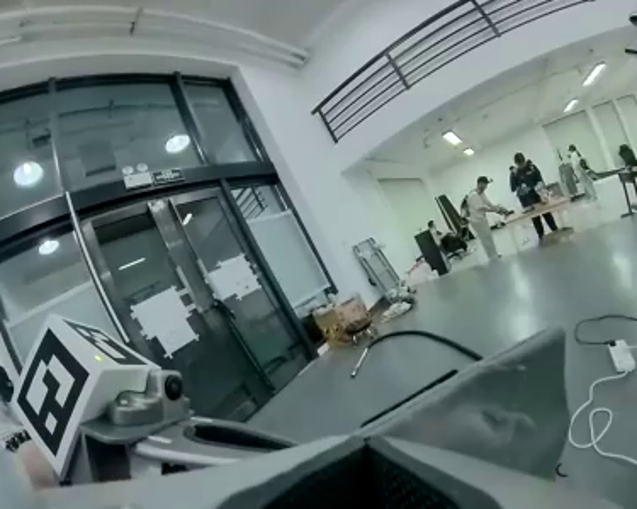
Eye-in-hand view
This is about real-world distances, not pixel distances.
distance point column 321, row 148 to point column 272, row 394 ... 3.8 m
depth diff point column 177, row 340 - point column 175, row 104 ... -1.1 m
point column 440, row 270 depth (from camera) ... 4.7 m
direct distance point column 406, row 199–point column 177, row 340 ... 5.8 m
